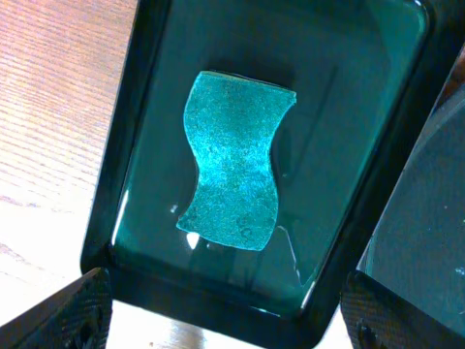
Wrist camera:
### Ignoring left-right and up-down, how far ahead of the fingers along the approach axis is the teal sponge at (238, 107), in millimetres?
135mm more.

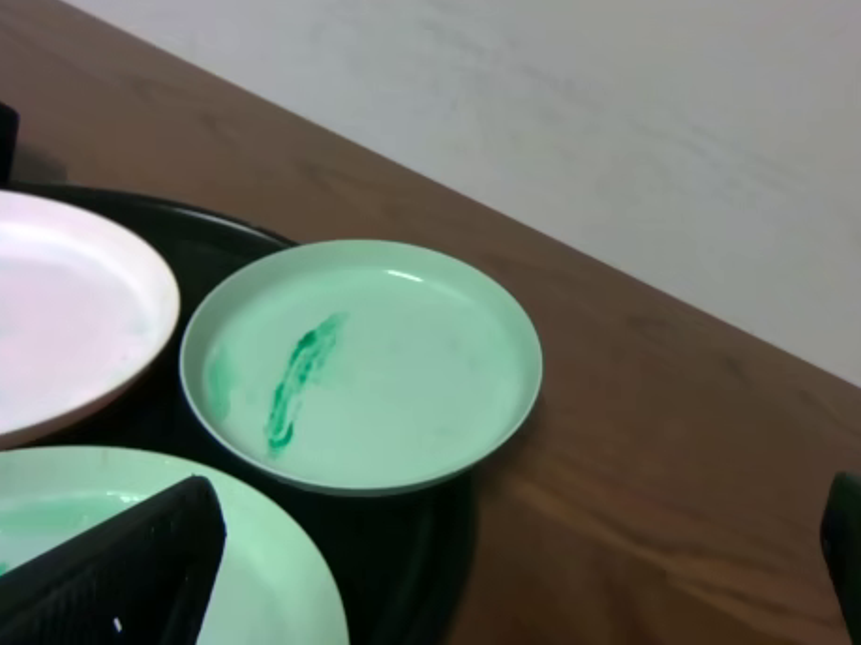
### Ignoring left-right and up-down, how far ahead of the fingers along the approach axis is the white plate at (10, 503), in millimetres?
94mm more.

